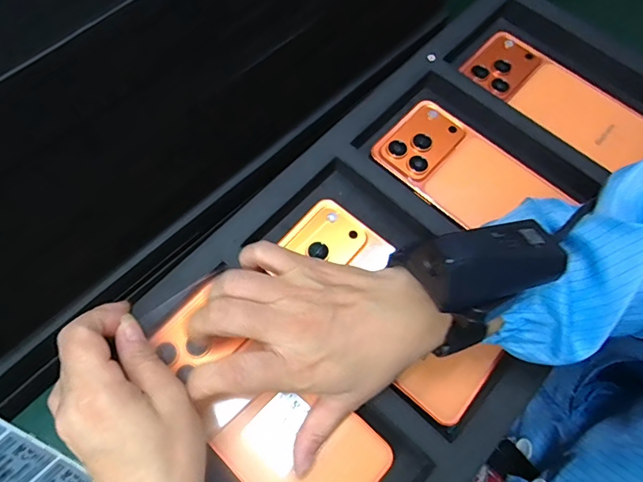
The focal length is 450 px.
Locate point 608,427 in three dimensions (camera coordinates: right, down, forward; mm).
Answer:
(183, 120, 299)

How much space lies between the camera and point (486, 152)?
0.361m

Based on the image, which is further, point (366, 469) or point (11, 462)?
point (366, 469)

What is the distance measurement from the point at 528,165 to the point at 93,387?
343 mm

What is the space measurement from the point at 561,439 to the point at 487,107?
0.955ft

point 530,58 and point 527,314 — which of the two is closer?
point 527,314

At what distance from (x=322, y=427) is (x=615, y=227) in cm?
18.7

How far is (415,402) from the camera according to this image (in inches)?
11.29

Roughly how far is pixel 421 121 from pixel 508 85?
0.084 meters

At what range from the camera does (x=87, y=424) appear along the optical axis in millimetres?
205

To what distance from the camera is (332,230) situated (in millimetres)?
326

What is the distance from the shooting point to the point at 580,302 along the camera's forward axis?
24.3cm

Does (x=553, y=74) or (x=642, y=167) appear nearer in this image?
(x=642, y=167)

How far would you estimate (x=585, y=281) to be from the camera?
0.241 metres

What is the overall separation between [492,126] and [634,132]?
0.114 m

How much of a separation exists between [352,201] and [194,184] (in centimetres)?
12.2

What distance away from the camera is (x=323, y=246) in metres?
0.319

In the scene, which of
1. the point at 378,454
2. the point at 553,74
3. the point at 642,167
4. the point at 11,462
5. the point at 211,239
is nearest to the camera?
the point at 11,462

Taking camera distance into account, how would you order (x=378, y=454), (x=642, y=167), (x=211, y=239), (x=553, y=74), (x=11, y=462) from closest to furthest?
1. (x=11, y=462)
2. (x=642, y=167)
3. (x=378, y=454)
4. (x=211, y=239)
5. (x=553, y=74)

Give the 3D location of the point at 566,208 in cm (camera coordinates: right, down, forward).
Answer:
(14.3, -1.9, 27.2)

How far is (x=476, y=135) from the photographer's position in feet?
1.188

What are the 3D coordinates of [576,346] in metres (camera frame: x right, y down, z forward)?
(0.135, 0.056, 0.248)

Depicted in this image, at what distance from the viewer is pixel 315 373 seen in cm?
23.7
